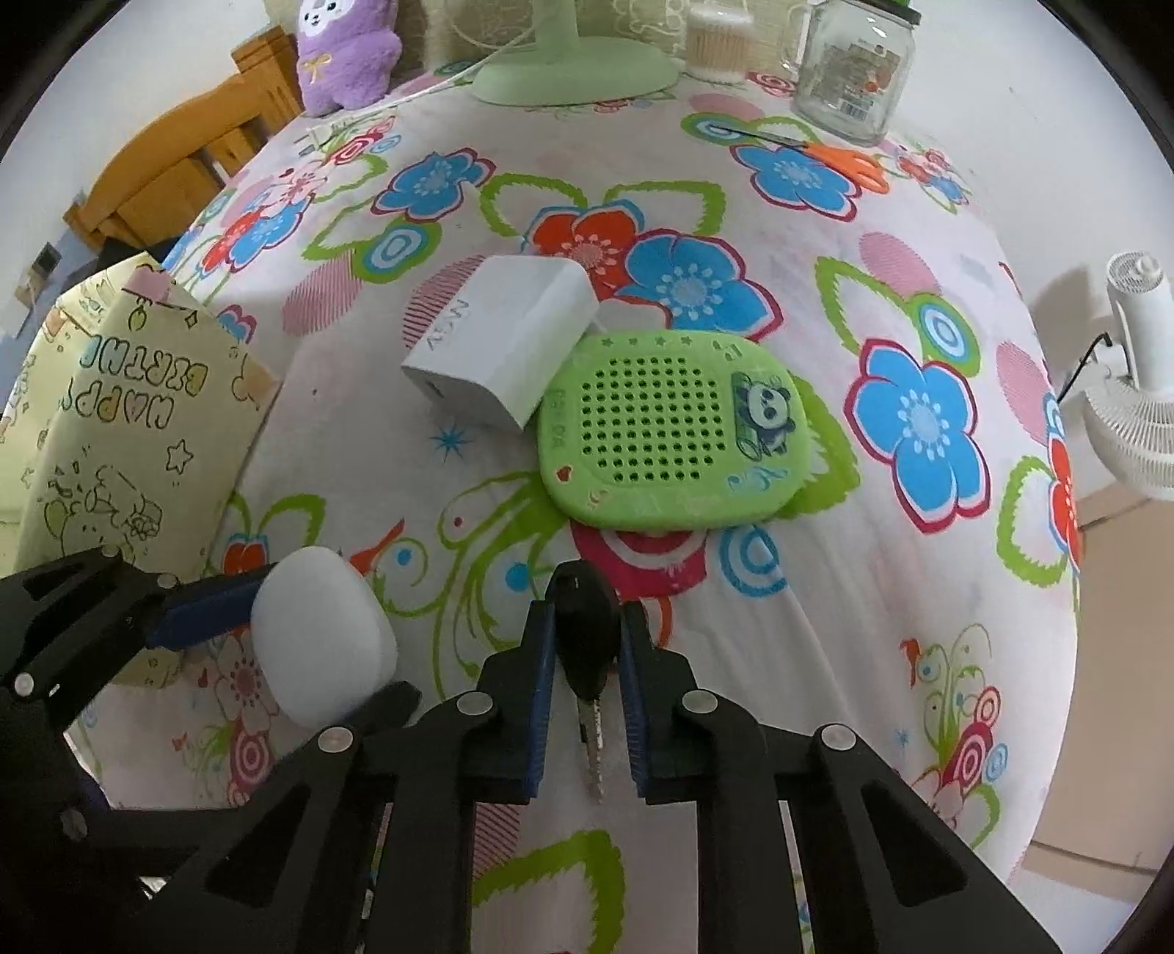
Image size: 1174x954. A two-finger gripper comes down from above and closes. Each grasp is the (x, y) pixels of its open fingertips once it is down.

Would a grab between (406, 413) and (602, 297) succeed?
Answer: Yes

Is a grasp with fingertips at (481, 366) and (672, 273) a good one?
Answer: No

